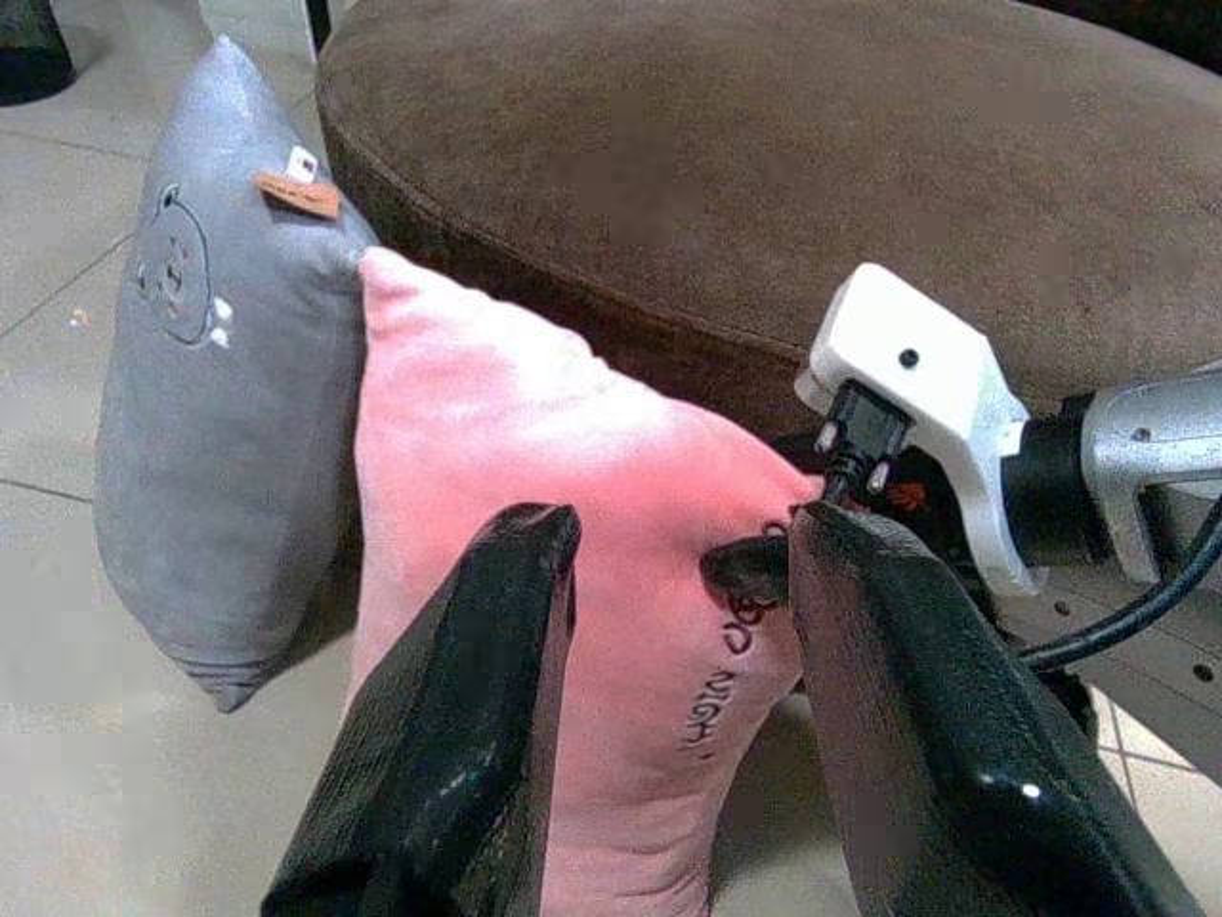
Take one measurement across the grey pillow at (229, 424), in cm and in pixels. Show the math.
True span ~ 40.5 cm
Endpoints: (209, 693), (257, 70)
Span in pixels = sqrt((257 - 209)**2 + (693 - 70)**2) = 625 px
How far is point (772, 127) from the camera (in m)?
0.376
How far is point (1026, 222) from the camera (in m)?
0.343
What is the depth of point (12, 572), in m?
0.592
